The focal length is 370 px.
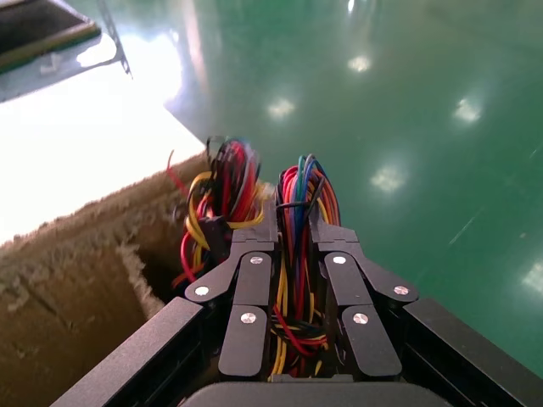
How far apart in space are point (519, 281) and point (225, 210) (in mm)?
1262

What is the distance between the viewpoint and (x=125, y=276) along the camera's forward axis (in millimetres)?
254

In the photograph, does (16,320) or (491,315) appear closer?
(16,320)

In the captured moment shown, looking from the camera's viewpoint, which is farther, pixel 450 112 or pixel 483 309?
pixel 450 112

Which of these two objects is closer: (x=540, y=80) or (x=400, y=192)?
(x=400, y=192)

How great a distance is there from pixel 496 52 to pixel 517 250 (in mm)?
1311

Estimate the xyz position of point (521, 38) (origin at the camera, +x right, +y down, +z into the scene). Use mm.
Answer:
(1396, -923, 2075)

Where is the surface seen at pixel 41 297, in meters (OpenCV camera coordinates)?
(-0.143, 0.058, 0.226)

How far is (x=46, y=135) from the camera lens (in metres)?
0.702

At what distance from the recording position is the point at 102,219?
0.223 m

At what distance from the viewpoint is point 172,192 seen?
240 millimetres

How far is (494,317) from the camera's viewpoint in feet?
3.551

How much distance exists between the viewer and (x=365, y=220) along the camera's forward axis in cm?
133.3

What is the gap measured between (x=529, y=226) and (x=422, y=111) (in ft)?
2.286

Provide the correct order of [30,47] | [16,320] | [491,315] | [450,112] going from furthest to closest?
1. [450,112]
2. [30,47]
3. [491,315]
4. [16,320]

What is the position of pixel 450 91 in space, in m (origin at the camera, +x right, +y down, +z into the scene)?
(0.863, -0.537, 1.788)

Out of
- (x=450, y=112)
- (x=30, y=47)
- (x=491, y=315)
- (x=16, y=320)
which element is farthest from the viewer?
(x=450, y=112)

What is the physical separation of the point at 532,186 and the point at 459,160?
26.6 cm

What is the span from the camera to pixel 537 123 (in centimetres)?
159.1

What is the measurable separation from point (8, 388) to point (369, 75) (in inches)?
77.12

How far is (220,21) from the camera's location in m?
2.398

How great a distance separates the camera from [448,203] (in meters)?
1.358

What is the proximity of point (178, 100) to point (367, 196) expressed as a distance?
1063 mm
